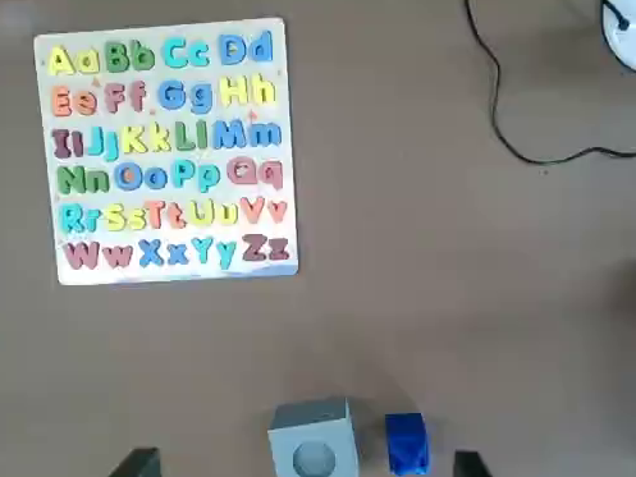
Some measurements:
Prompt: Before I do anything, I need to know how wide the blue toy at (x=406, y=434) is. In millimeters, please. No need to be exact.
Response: About 43 millimetres

